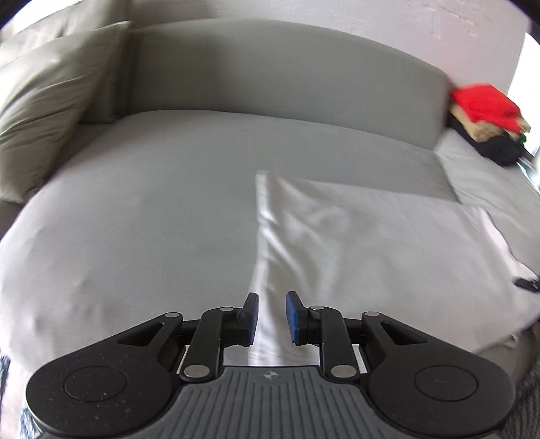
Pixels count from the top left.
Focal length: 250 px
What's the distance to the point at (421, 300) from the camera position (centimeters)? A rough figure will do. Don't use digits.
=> twenty-one centimetres
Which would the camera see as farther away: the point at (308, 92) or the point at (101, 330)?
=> the point at (308, 92)
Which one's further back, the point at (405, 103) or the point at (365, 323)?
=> the point at (405, 103)
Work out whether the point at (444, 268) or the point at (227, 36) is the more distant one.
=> the point at (227, 36)
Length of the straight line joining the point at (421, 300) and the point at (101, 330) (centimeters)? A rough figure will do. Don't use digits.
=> twenty-eight centimetres
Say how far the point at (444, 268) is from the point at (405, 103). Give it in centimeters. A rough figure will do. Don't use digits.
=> forty-seven centimetres
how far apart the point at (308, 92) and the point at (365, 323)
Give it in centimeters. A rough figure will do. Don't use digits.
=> fifty-seven centimetres
